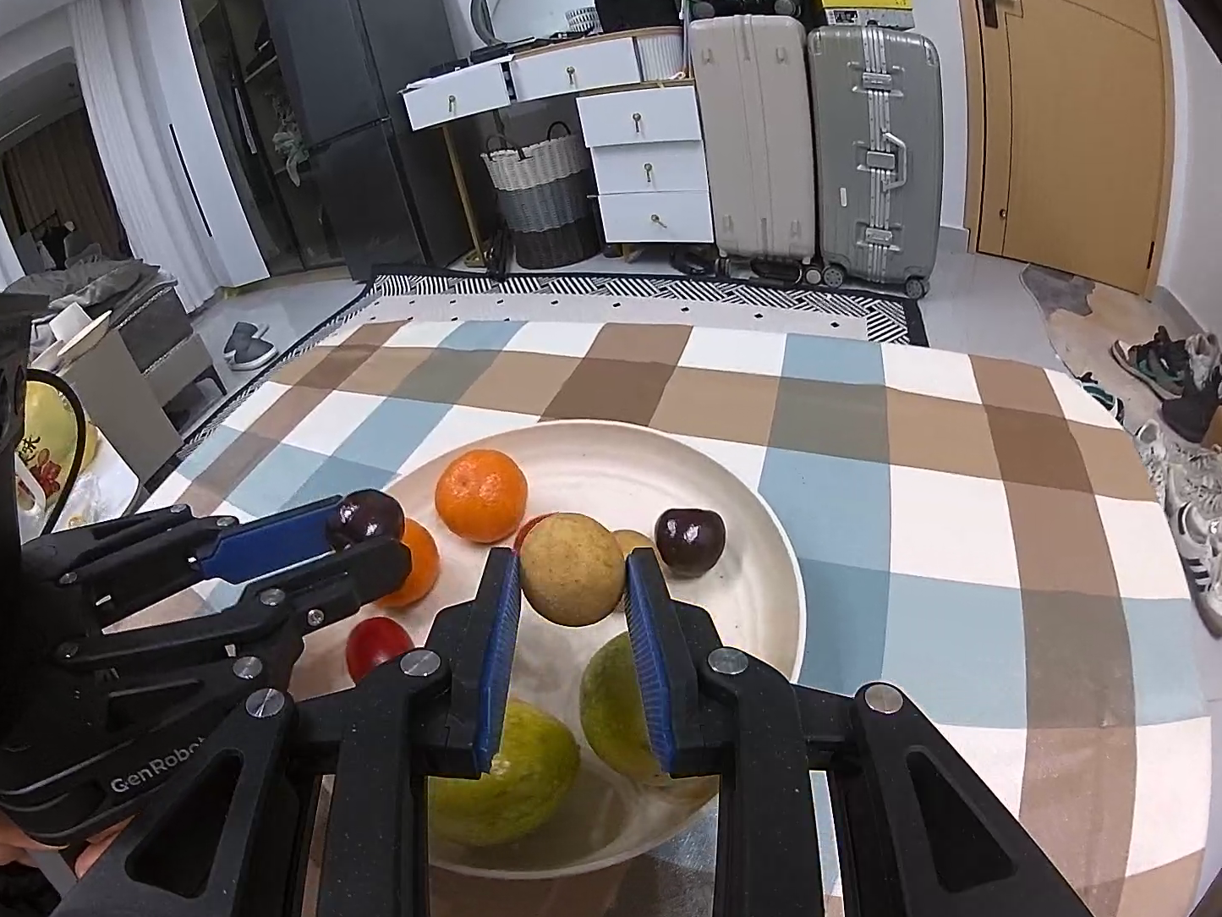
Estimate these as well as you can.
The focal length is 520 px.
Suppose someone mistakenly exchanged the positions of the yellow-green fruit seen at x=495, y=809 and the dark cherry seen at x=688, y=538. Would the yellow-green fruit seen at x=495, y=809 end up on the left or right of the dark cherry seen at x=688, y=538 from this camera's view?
right

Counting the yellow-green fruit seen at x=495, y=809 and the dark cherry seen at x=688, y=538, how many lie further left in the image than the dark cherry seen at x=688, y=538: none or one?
one

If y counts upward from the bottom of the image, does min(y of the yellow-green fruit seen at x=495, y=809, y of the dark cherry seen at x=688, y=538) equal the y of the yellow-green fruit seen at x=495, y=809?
yes

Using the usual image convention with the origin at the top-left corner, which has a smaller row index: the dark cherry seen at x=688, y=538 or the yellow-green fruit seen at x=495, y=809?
the dark cherry

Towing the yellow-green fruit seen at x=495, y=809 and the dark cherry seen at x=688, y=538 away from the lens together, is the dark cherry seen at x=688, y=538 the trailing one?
no

